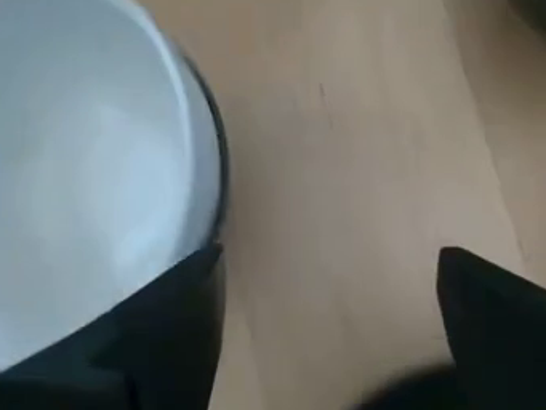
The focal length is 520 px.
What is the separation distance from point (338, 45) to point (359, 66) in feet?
0.055

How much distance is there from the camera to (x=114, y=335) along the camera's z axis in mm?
68

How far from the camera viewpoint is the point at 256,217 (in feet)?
0.900

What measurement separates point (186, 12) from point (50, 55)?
0.350ft

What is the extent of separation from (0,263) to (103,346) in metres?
0.175

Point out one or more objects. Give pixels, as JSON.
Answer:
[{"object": "black bowl", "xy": [223, 152]}]

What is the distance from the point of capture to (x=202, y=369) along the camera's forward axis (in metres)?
0.090

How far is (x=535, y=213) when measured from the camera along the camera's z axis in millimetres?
266

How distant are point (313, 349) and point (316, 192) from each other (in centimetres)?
8.1

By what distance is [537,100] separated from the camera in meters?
0.273

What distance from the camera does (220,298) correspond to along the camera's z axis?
103 mm

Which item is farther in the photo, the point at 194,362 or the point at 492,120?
the point at 492,120

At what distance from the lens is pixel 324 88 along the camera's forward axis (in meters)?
0.280

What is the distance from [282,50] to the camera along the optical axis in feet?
0.932

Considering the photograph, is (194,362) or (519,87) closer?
(194,362)

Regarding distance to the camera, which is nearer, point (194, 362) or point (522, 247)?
point (194, 362)

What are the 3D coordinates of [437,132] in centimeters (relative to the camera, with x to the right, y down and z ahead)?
(8.8, -3.9, 27.4)

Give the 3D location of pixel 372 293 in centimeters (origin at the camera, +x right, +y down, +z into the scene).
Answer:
(5.1, 4.5, 26.6)
